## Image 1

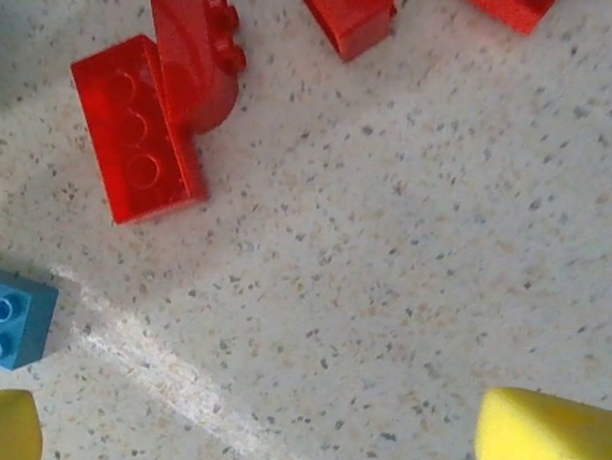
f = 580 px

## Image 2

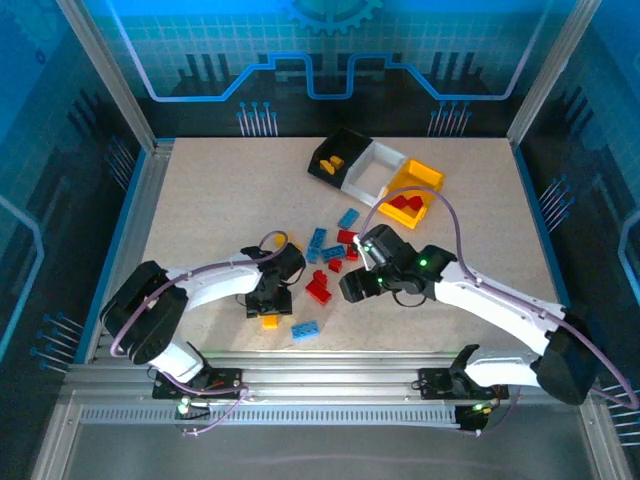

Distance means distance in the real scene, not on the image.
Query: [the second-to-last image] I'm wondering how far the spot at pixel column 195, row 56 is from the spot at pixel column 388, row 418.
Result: About 5.7 in
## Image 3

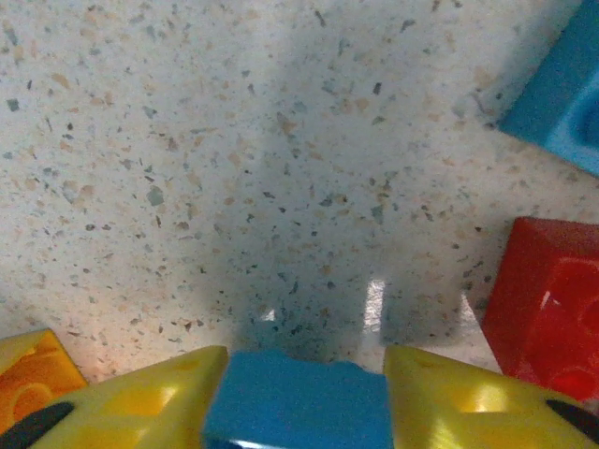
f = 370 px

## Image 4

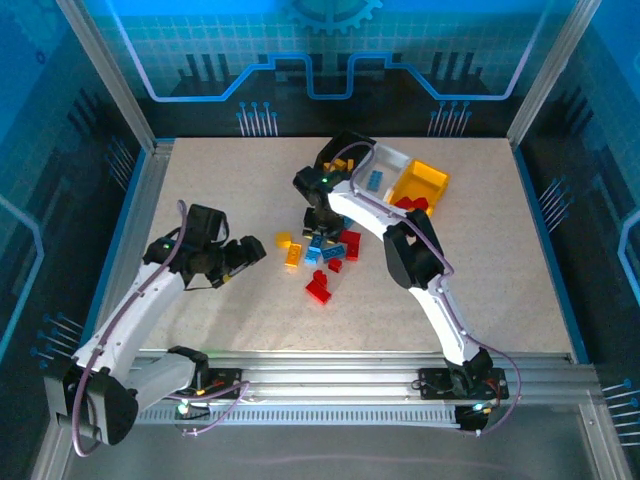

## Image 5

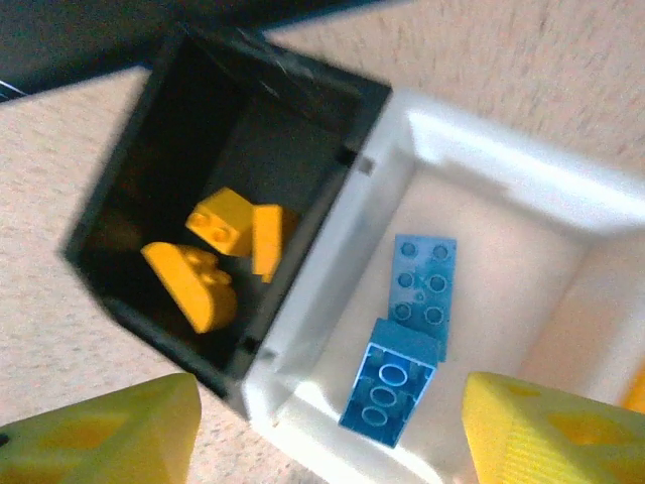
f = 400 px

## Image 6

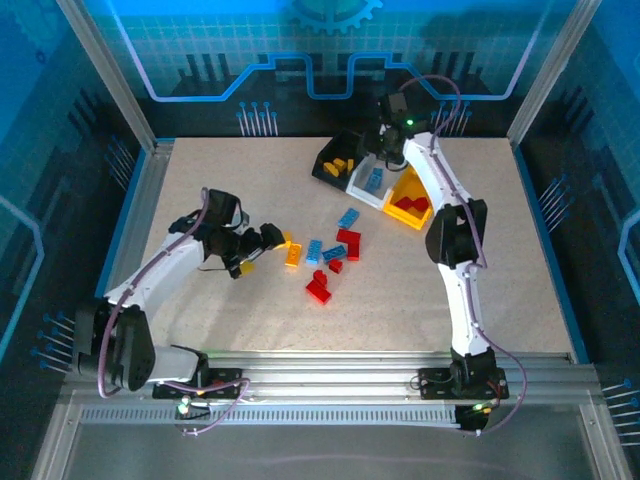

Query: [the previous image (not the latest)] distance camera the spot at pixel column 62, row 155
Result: About 12.2 in
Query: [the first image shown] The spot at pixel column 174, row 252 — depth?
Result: About 8.8 in
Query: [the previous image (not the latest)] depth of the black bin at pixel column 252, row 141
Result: About 10.2 in
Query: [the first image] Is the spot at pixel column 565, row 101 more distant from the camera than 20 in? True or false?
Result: False
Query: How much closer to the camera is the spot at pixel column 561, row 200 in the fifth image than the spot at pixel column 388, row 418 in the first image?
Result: 2.2 in
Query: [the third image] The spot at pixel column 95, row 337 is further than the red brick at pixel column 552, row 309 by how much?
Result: About 1.8 in
